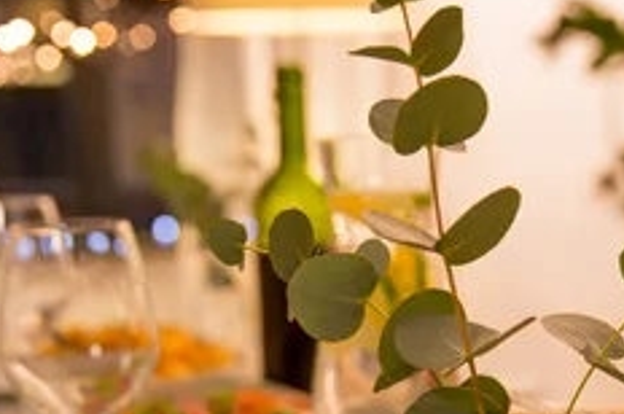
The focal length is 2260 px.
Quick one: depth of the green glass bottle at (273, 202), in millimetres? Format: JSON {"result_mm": 1537}
